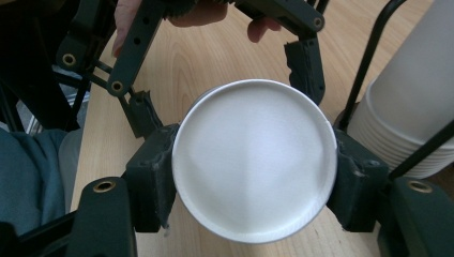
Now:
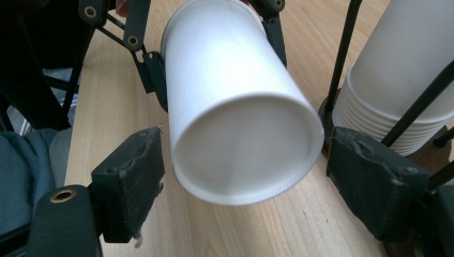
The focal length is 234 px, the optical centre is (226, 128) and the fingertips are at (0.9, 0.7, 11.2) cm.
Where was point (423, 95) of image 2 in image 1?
[453, 123]
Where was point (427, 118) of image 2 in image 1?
[453, 143]
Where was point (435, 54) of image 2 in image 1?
out of view
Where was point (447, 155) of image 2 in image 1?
out of view
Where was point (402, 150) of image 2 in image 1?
[420, 172]
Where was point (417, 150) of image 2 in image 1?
[435, 173]
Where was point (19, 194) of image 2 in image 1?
[29, 198]
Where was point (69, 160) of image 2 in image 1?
[78, 164]
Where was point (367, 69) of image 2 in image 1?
[388, 87]
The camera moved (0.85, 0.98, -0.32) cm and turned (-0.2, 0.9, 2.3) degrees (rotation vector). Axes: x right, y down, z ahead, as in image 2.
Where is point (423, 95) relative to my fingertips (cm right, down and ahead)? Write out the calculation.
Match in image 1: (453, 123)
Lens distortion: small
Without the rotation = (453, 123) rotated by (0.2, -0.9, -2.3) degrees = (446, 113)
Disparity in x = 446 - 423 = 23 px
Pixels from centre = 446 - 226 = 220 px
Depth = (focal length × move right - pixels from centre × move ahead) / disparity = (234 × 0.85 - 220 × (-0.32)) / 23 = (198.9 - (-70.4)) / 23 = 269.3 / 23 = 11.7 cm
Right of the camera ≈ 10.0 cm
Down from the camera ≈ -1.6 cm
From the fingertips = (right, down, depth) - fingertips = (10.0, -1.6, 11.7) - (0.9, 0.7, 11.2) = (9.1, -2.3, 0.5) cm
Would the fingertips close on that exact spot? no
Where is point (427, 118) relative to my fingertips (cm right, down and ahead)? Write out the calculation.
Match in image 1: (453, 143)
Lens distortion: small
Without the rotation = (453, 143) rotated by (0.2, -0.9, -2.3) degrees = (446, 133)
Disparity in x = 446 - 427 = 19 px
Pixels from centre = 446 - 226 = 220 px
Depth = (focal length × move right - pixels from centre × move ahead) / disparity = (234 × 0.85 - 220 × (-0.32)) / 19 = (198.9 - (-70.4)) / 19 = 269.3 / 19 = 14.2 cm
Right of the camera ≈ 12.4 cm
Down from the camera ≈ -0.6 cm
From the fingertips = (right, down, depth) - fingertips = (12.4, -0.6, 14.2) - (0.9, 0.7, 11.2) = (11.5, -1.3, 3.0) cm
Would the fingertips close on that exact spot? no
